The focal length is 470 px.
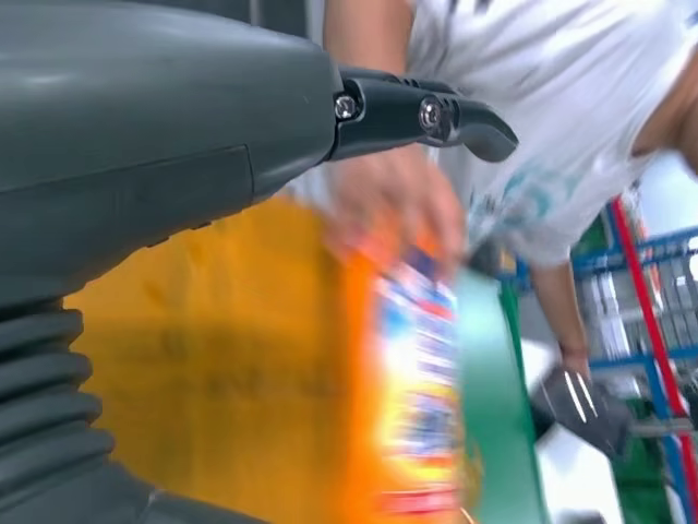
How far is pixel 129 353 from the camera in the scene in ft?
0.780

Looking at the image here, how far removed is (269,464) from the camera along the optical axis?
0.939 ft

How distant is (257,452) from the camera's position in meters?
0.282

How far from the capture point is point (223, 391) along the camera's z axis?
275mm

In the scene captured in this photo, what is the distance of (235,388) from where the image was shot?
28.2 cm

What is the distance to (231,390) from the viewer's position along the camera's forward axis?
279mm
